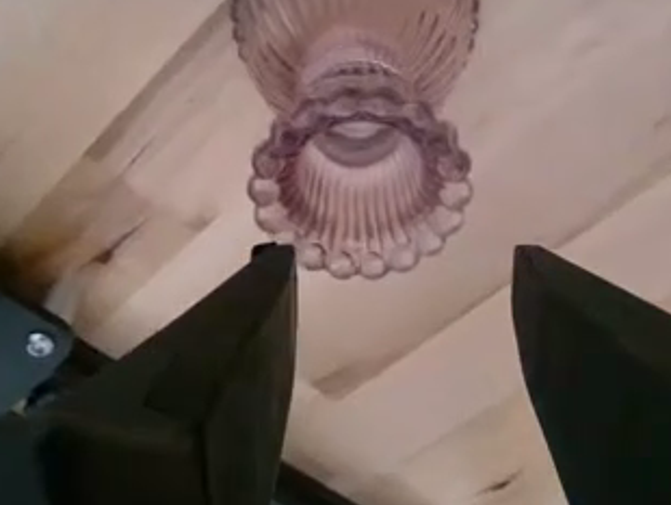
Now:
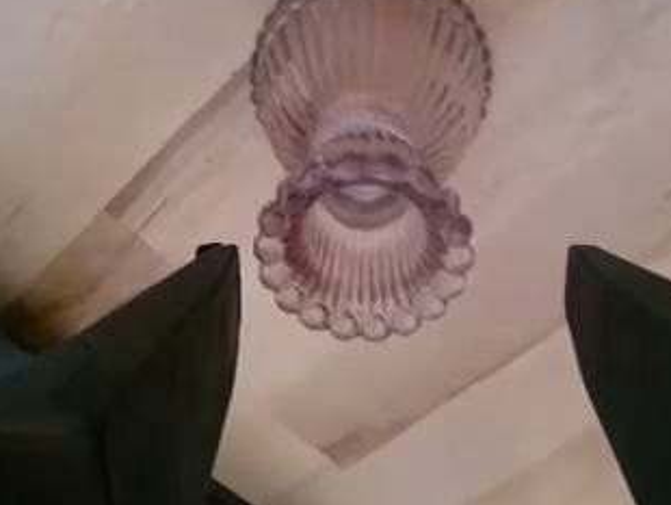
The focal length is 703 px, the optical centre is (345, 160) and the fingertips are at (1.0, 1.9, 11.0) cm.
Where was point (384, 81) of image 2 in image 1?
[372, 13]
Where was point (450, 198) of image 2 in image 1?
[449, 132]
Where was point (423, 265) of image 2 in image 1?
[420, 201]
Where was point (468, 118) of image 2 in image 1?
[458, 49]
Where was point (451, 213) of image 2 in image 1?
[449, 148]
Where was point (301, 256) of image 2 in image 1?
[297, 197]
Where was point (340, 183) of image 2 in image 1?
[335, 120]
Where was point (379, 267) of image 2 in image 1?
[375, 204]
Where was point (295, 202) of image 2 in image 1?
[290, 142]
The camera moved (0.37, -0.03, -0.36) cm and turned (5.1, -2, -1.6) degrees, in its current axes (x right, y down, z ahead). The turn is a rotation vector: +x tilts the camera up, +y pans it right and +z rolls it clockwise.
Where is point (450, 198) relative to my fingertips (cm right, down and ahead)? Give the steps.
Match in image 1: (449, 132)
Lens distortion: small
Corrected for the turn = (449, 132) rotated by (-5.1, 2, 1.6) degrees = (474, 198)
Shift in x = 474 - 450 = 24 px
Pixels from centre = 474 - 345 = 129 px
Depth = (focal length · move right - pixels from centre · move ahead) / shift = (703 · 0.37 - 129 · (-0.36)) / 24 = (260.11 - (-46.44)) / 24 = 306.55 / 24 = 12.8 cm
Right of the camera = (x - centre x) · depth / focal length = (450 - 345) · 12.8 / 703 = 1.9 cm
Down from the camera = (y - centre y) · depth / focal length = (198 - 160) · 12.8 / 703 = 0.7 cm
Offset = (right, down, depth) - fingertips = (1.9, 0.7, 12.8) - (1.0, 1.9, 11.0) = (0.9, -1.2, 1.8) cm
Would closing now pinch that exact spot? no
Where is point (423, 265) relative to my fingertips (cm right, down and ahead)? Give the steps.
Match in image 1: (420, 201)
Lens distortion: small
Corrected for the turn = (420, 201) rotated by (-5.1, 2, 1.6) degrees = (444, 267)
Shift in x = 444 - 423 = 21 px
Pixels from centre = 444 - 345 = 99 px
Depth = (focal length · move right - pixels from centre · move ahead) / shift = (703 · 0.37 - 99 · (-0.36)) / 21 = (260.11 - (-35.64)) / 21 = 295.75 / 21 = 14.1 cm
Right of the camera = (x - centre x) · depth / focal length = (423 - 345) · 14.1 / 703 = 1.6 cm
Down from the camera = (y - centre y) · depth / focal length = (265 - 160) · 14.1 / 703 = 2.1 cm
Offset = (right, down, depth) - fingertips = (1.6, 2.1, 14.1) - (1.0, 1.9, 11.0) = (0.6, 0.2, 3.1) cm
Would closing now pinch that exact spot? no
